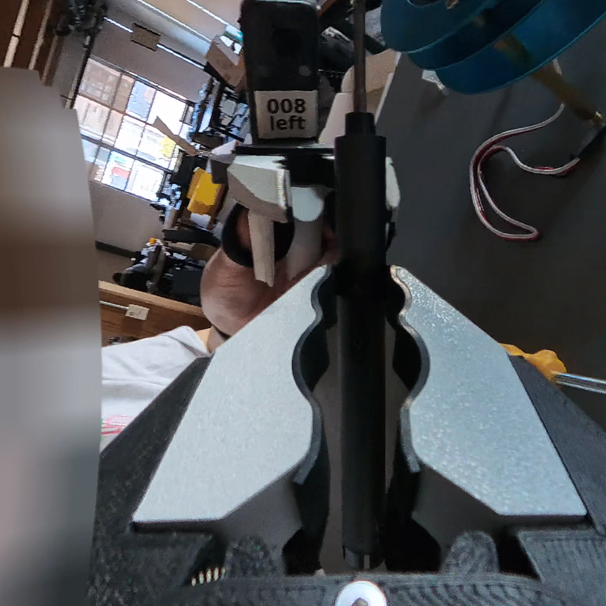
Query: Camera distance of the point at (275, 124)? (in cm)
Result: 29.0
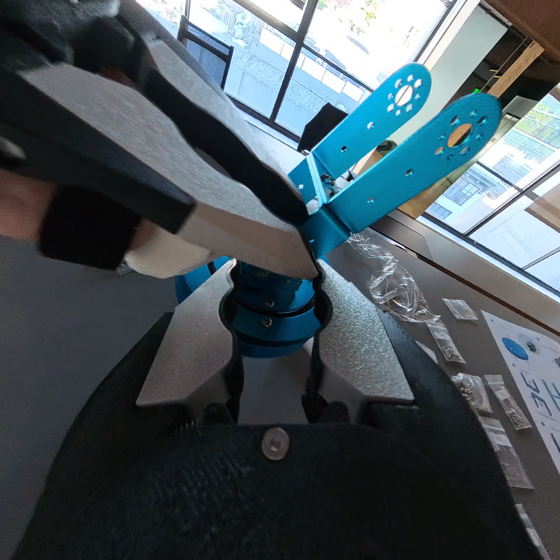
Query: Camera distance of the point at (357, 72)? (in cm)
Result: 263.5
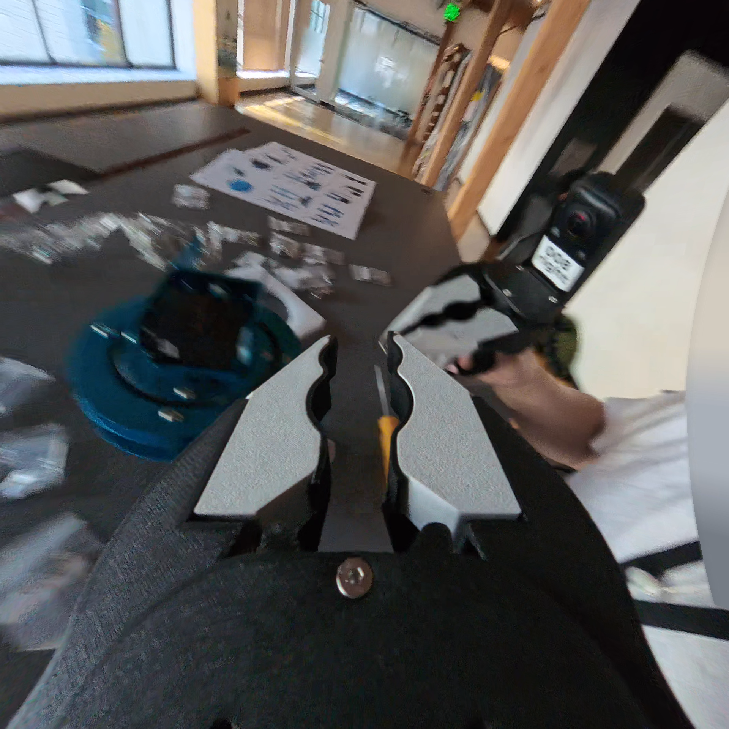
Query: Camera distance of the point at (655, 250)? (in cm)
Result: 233.9
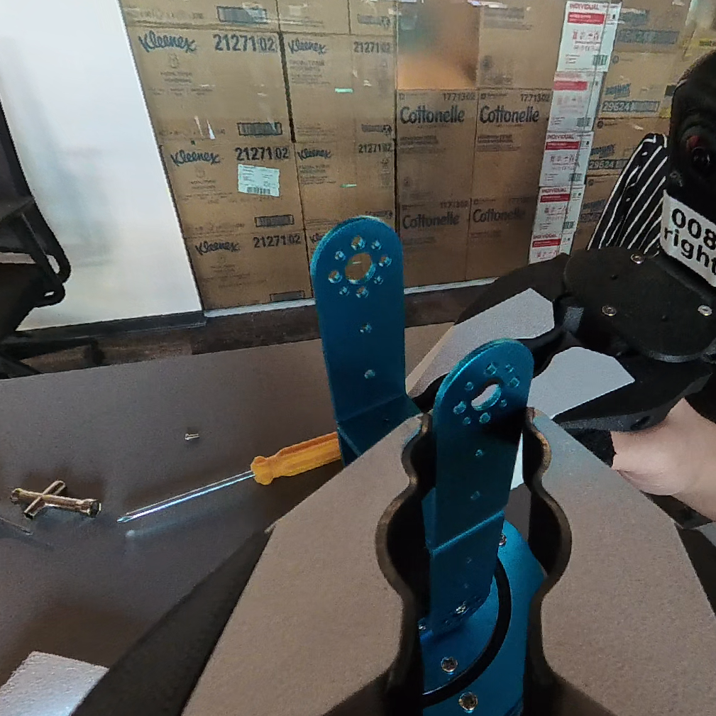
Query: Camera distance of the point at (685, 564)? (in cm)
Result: 7.4
